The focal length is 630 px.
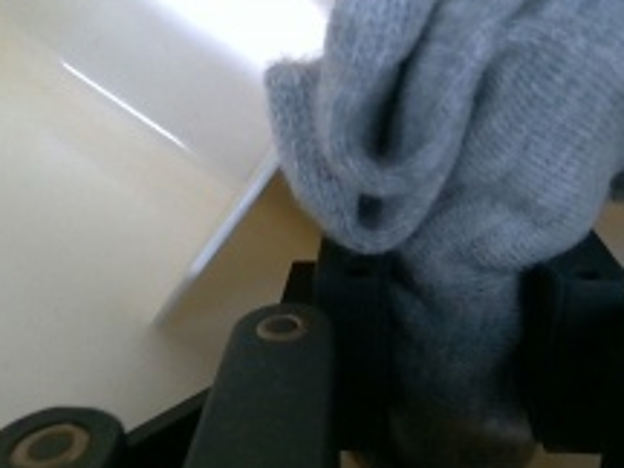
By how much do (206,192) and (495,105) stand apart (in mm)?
74

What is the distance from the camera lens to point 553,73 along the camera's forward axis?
0.198 feet

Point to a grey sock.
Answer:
(504, 154)

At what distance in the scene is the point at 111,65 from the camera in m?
0.123

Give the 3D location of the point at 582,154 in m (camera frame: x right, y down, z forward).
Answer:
(0.028, -0.008, 0.063)

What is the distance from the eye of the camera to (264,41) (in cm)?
11.9

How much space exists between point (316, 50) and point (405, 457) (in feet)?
0.243

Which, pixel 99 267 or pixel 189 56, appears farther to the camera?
pixel 189 56

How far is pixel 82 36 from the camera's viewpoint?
4.79 inches

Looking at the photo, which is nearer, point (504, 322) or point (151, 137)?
point (504, 322)

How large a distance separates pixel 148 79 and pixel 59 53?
0.017 metres

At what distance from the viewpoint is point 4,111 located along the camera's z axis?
0.355 ft

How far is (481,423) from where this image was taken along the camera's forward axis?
0.084 m

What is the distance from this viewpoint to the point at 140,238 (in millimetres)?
102

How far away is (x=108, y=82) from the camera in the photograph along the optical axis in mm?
124

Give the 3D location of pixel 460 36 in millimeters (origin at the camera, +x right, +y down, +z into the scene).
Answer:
(15, -20, 61)
